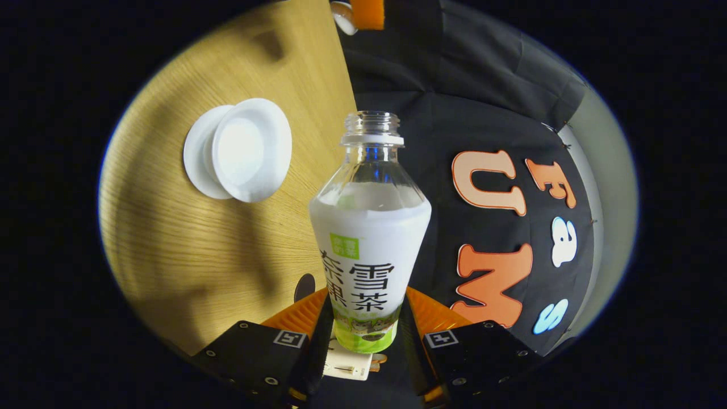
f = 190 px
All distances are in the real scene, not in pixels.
Query: Please determine how far apart the spot at (459, 295) and the spot at (339, 329) are. Reply in plain English.
Result: The distance separating the spot at (459, 295) and the spot at (339, 329) is roughly 0.491 m.
Query: Which one is closer to the lens, the spot at (377, 277) or the spot at (412, 75), in this image? Reply in plain English.
Result: Of the spot at (377, 277) and the spot at (412, 75), the one in front from the camera's view is the spot at (377, 277).
Query: How far into the scene is the spot at (459, 295), counting from the camera? Reply in plain English.
Result: The spot at (459, 295) has a depth from the camera of 0.450 m.
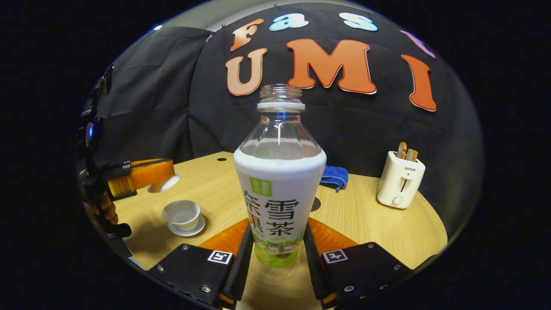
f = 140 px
Query: Please determine how far apart the bottle @ (280, 181) and the table @ (379, 228) are. Reply in plain English.
Result: The distance separating the bottle @ (280, 181) and the table @ (379, 228) is roughly 0.331 m.
Query: Which one is closer to the lens, the spot at (223, 183) or the table @ (379, 228), in this image? Reply in plain English.
Result: Of the spot at (223, 183) and the table @ (379, 228), the one in front from the camera's view is the table @ (379, 228).
Query: How far into the scene is the bottle @ (280, 181), counting from the camera? Reply in plain English.
Result: The bottle @ (280, 181) has a depth from the camera of 0.071 m.
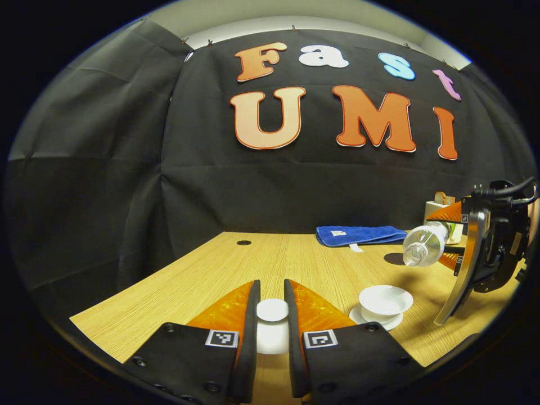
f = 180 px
Query: Please determine how far apart the teacup lid @ (271, 310) and the open teacup @ (385, 300) are. Reply in plain English.
Result: The distance separating the teacup lid @ (271, 310) and the open teacup @ (385, 300) is roughly 0.188 m.
Query: Which one is closer to the lens, the dark round coaster @ (394, 258) or the spot at (305, 215), in this image? Reply in plain English.
Result: Of the dark round coaster @ (394, 258) and the spot at (305, 215), the one in front from the camera's view is the dark round coaster @ (394, 258).
Query: How far into the scene is the teacup lid @ (271, 310), counting from the camera? Reply in plain English.
Result: The teacup lid @ (271, 310) has a depth from the camera of 0.095 m.
